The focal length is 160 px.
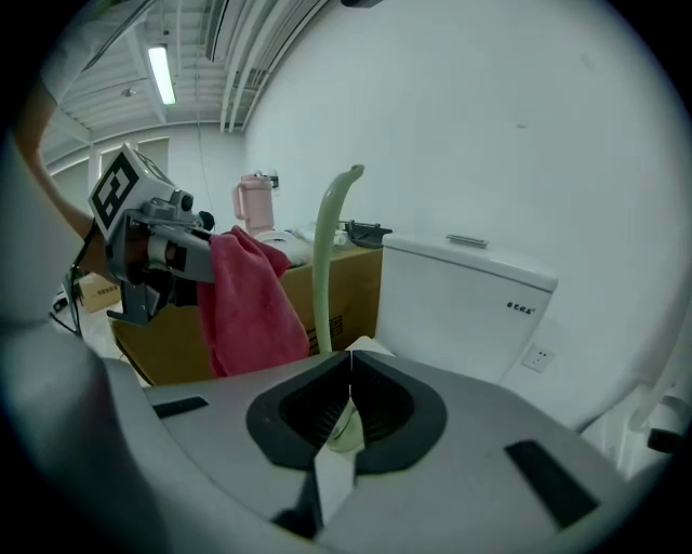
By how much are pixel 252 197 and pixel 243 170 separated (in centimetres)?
360.8

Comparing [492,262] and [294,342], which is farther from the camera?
[492,262]

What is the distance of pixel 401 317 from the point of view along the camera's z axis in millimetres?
391

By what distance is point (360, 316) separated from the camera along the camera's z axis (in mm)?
589

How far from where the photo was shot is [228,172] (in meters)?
2.61

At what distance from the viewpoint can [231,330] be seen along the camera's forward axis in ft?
0.37

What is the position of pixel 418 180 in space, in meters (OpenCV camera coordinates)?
(0.233, -0.305, 0.477)

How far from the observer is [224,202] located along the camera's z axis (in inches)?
107.21

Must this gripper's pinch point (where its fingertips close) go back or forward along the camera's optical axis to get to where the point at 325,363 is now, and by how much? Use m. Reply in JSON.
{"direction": "back", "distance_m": 0.021}

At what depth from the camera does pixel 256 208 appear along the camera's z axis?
422 mm

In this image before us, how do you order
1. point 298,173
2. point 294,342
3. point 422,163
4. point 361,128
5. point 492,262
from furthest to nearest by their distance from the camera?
1. point 298,173
2. point 361,128
3. point 422,163
4. point 492,262
5. point 294,342

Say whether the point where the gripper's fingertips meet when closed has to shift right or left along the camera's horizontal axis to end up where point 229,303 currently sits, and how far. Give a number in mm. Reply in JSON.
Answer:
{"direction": "left", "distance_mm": 86}

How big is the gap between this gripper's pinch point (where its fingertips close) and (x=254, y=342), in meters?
0.08

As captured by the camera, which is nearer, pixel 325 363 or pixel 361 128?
pixel 325 363

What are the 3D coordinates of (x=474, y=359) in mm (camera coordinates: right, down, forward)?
(258, 182, 262)

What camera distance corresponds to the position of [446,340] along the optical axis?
12.06 inches

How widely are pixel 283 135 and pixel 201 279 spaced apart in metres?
1.66

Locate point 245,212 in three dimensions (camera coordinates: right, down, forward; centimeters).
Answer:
(-29.9, -17.1, 41.1)

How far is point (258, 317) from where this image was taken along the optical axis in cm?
12.9

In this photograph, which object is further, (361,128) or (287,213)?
(287,213)

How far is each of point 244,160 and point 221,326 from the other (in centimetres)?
408.3

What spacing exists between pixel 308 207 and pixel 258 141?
180.2 cm

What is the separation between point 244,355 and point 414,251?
0.33 m

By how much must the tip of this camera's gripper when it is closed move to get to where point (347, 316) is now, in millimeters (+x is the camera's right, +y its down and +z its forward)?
(2, 101, 437)

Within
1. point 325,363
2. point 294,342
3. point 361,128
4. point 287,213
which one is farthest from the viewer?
point 287,213

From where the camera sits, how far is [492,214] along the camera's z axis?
338 millimetres

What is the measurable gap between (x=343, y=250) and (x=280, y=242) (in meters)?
0.22
